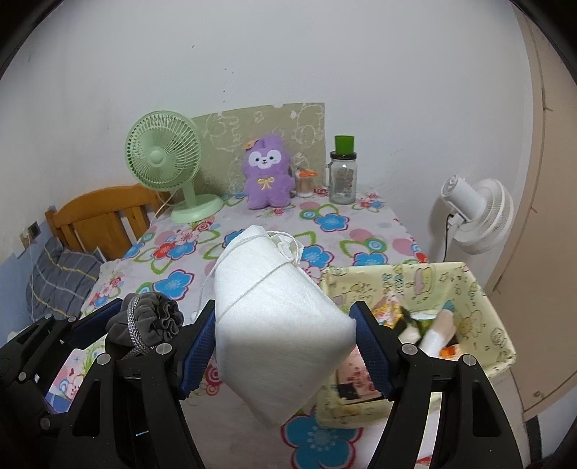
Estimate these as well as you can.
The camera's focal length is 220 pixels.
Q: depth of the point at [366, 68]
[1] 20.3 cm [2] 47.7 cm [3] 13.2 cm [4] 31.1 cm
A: 2
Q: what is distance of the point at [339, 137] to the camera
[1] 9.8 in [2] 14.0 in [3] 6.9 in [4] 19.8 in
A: 4
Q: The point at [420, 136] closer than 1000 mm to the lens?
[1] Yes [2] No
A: 1
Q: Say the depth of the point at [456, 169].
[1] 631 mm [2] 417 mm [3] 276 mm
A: 1
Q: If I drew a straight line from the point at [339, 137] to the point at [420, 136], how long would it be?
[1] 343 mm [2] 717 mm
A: 1
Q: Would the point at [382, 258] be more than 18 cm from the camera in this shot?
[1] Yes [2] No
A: 1
